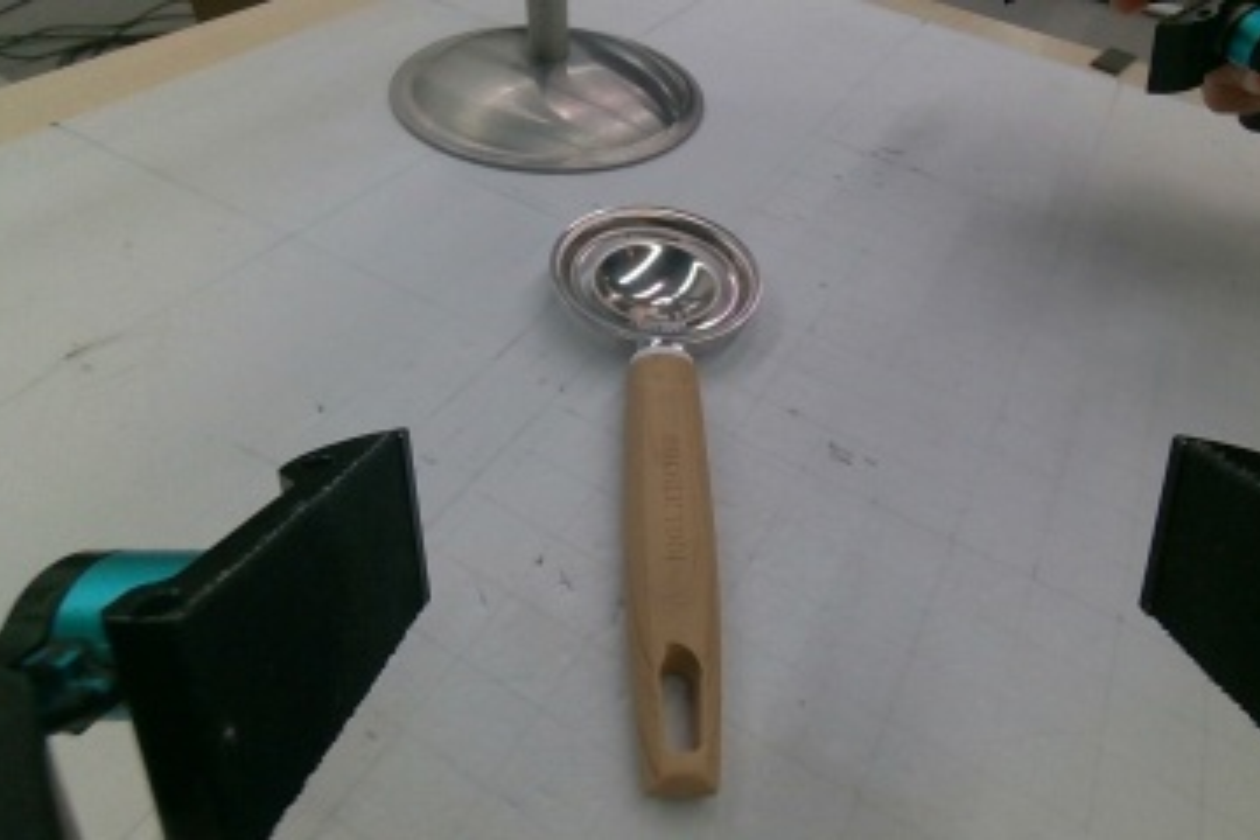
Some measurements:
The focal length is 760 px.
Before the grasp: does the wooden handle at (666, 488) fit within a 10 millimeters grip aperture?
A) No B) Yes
A)

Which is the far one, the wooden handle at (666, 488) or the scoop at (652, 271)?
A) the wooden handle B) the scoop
B)

